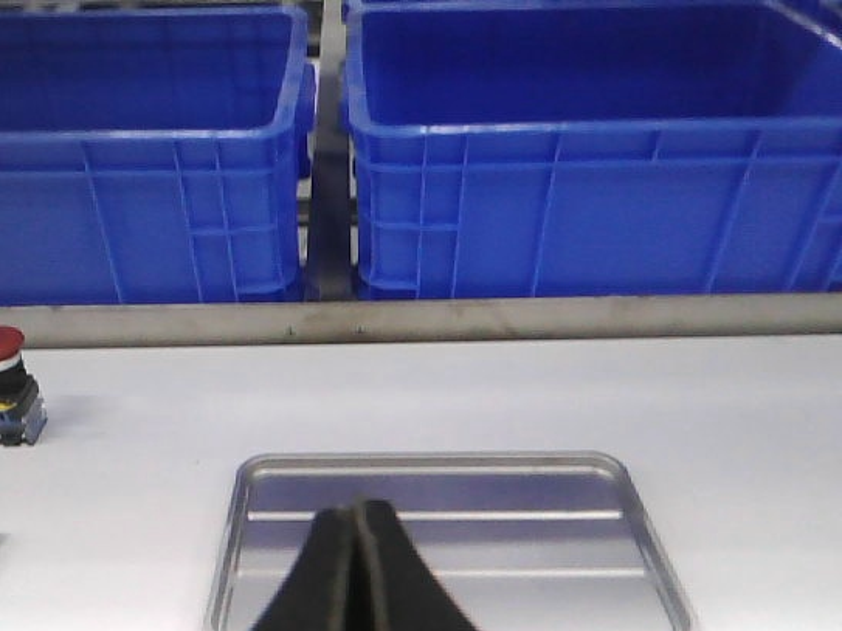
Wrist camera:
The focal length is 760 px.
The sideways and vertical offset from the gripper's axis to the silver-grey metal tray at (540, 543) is 10.5 centimetres to the right and 17.5 centimetres down.
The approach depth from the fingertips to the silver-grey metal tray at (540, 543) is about 26.2 centimetres.
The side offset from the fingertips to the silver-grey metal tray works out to 10.5 centimetres to the right.
